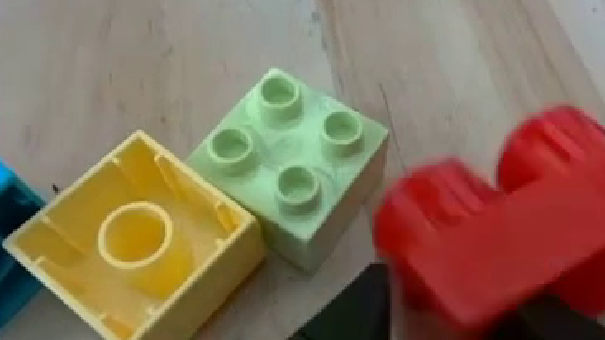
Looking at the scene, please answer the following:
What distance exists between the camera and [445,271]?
0.08 meters

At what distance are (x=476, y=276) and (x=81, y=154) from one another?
0.329ft

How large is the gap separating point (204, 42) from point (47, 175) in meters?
0.05

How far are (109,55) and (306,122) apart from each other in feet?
0.22

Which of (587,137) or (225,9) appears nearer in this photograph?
(587,137)

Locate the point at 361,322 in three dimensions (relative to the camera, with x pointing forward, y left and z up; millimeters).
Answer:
(76, -8, -22)

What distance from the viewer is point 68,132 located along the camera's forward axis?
0.465ft

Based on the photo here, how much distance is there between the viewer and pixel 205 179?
111mm

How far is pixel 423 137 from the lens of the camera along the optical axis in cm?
13.6

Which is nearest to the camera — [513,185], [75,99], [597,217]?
[597,217]

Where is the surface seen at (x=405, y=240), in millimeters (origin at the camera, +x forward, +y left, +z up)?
(92, -18, -12)

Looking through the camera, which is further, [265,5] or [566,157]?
[265,5]

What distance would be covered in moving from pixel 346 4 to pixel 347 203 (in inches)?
2.86

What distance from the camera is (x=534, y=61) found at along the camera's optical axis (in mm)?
147

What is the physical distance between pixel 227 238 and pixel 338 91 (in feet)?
0.20

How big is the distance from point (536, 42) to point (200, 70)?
0.10 meters

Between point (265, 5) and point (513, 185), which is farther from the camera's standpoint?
point (265, 5)

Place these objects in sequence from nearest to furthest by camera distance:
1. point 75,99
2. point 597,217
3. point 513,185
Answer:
point 597,217
point 513,185
point 75,99

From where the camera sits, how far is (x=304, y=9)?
0.16 meters

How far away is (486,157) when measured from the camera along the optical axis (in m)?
0.13

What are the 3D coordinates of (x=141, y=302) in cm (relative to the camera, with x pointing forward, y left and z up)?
(9.8, 2.8, -2.3)

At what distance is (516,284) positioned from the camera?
0.08 m

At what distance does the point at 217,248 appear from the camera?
10.0cm
